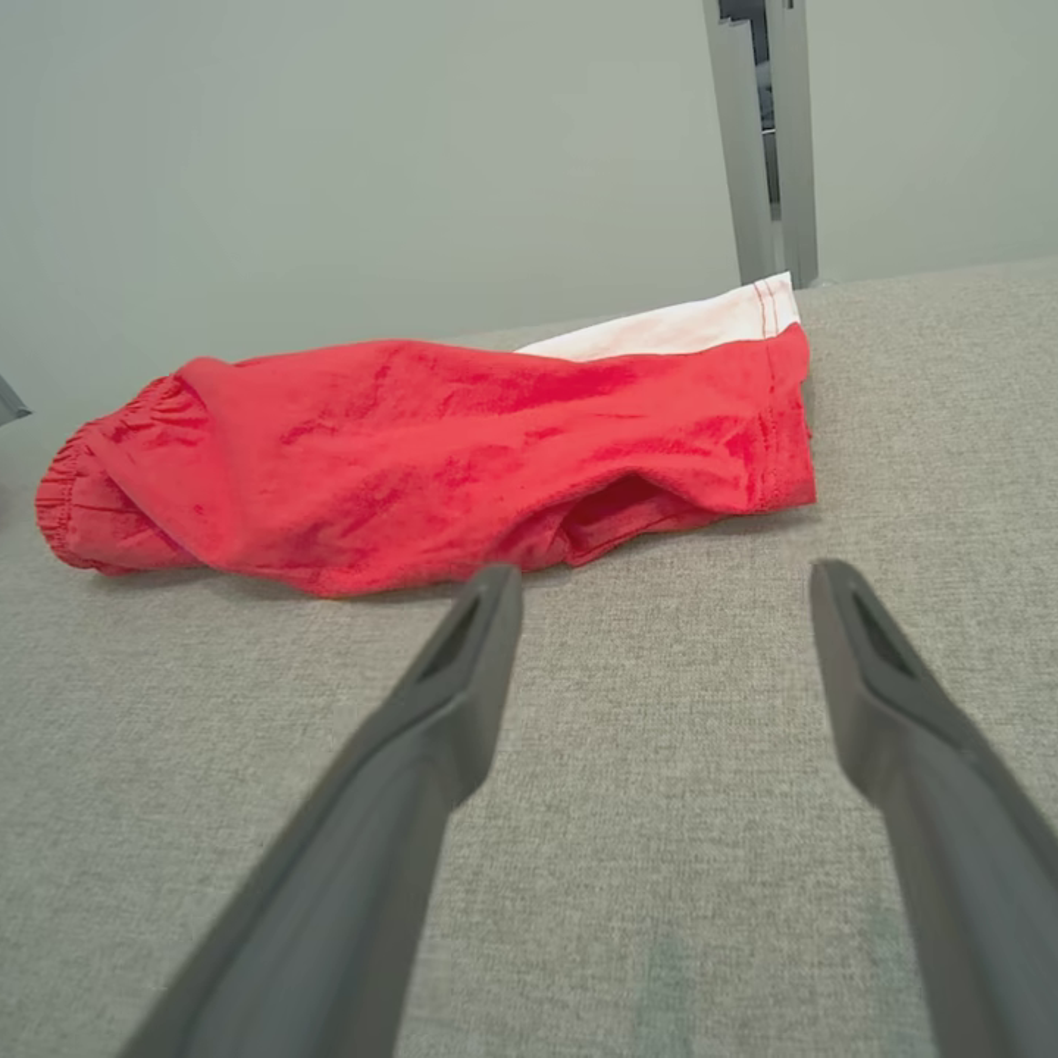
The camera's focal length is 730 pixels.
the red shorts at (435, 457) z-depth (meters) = 0.263
